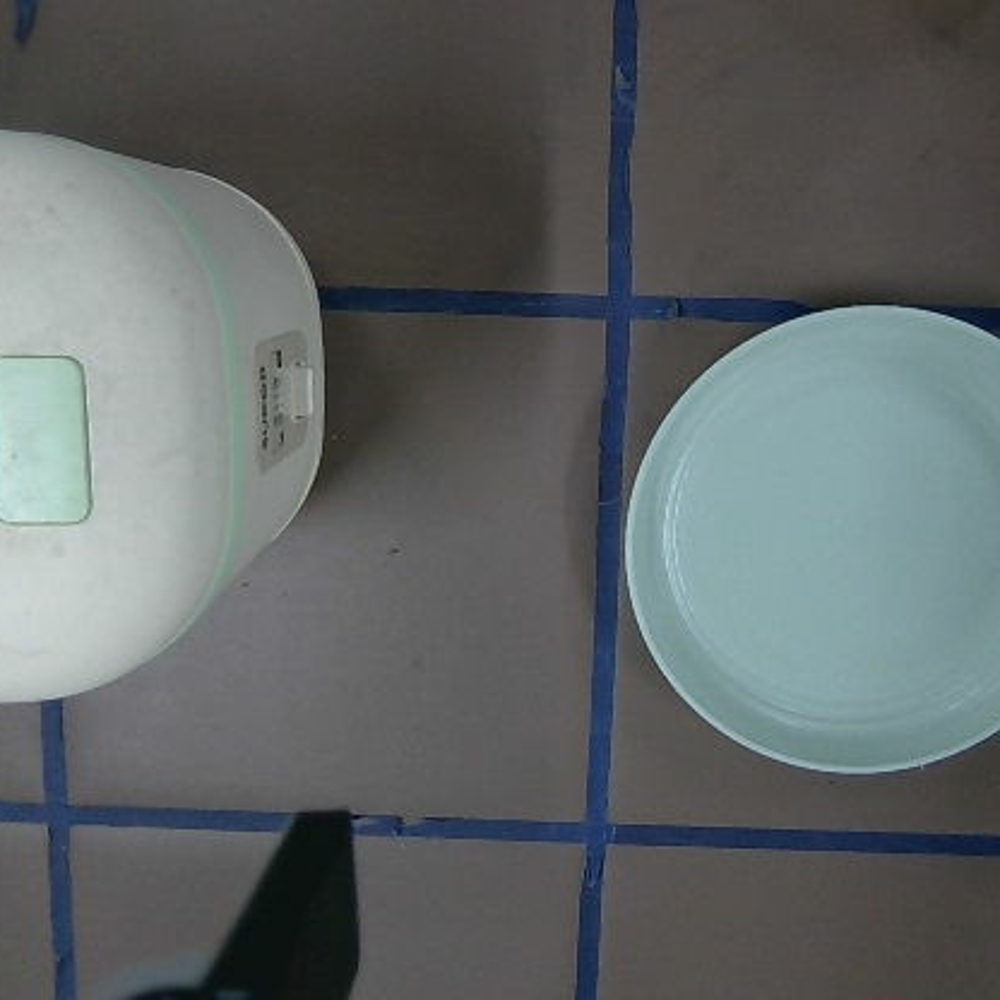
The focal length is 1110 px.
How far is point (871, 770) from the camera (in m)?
0.482
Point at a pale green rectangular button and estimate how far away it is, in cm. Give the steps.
Position in the image: (34, 393)
Edge pixels: (33, 355), (41, 523)
Apparent size = sqrt((41 - 33)^2 + (523 - 355)^2) = 168 px
True size ≈ 4.5 cm
Distance from the camera = focal length * true size / apparent size = 1110 * 4.5 / 168 = 29.7 cm
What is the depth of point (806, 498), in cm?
47.6
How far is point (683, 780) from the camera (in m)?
0.506
